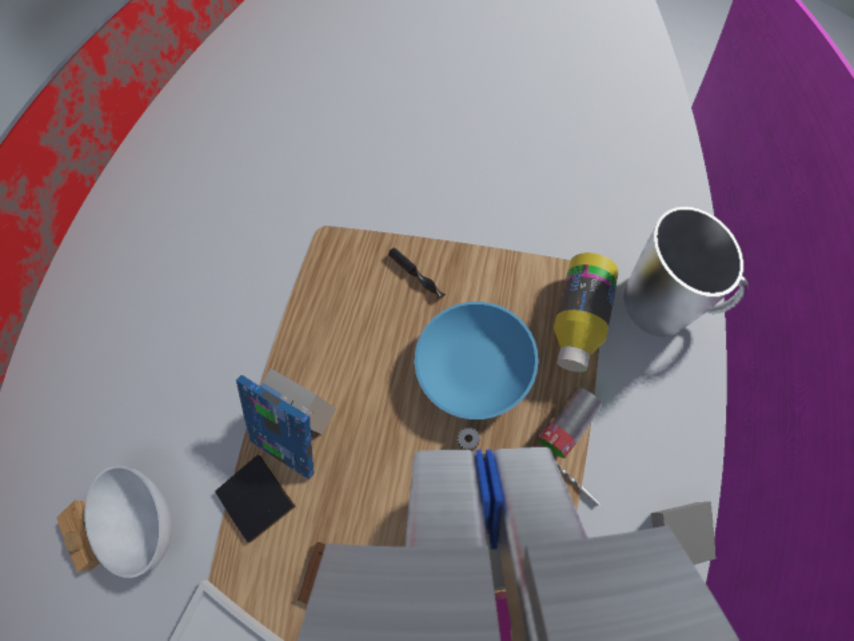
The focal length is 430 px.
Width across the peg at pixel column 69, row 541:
25 mm
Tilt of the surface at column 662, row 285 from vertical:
1°
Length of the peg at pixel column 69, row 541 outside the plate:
11 mm
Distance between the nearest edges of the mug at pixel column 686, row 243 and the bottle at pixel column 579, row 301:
14 mm
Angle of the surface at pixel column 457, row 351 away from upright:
89°
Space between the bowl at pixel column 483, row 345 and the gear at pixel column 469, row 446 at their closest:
10 mm
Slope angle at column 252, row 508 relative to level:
0°
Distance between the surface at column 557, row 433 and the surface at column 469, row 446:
81 mm
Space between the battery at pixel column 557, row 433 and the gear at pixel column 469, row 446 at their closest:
54 mm
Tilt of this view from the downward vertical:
24°
